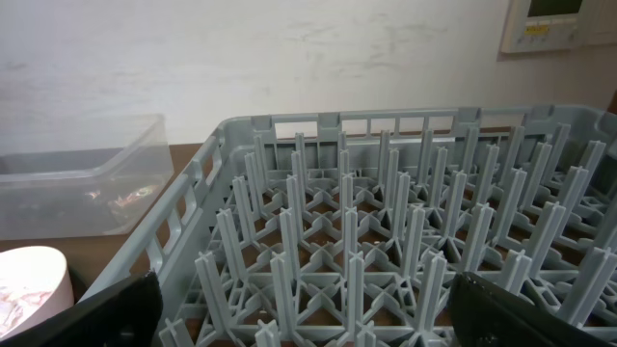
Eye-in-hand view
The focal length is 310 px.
[request] How far does the camera sit from the point at (214, 39) in meters?
[reply] 0.550 m.
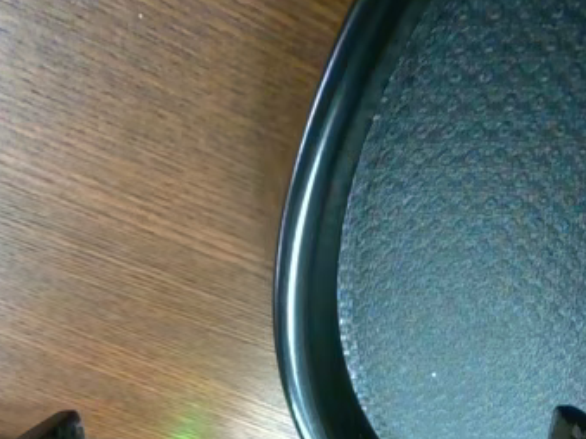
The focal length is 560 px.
[request] How far does the camera sit from the point at (189, 94) in meters?
[reply] 0.133 m.
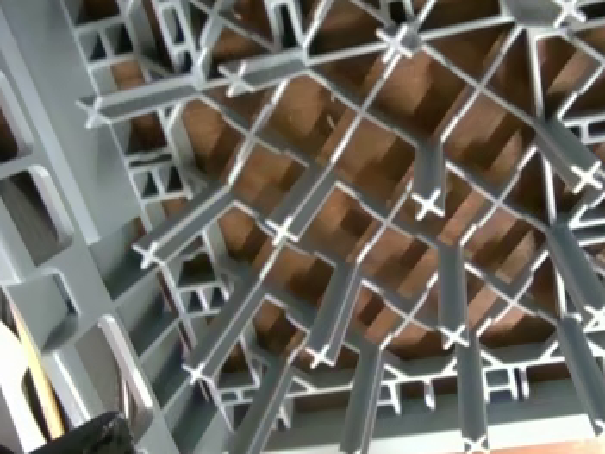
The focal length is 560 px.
[request] How far does the camera sit from the point at (359, 313) in meters?
[reply] 0.317 m.
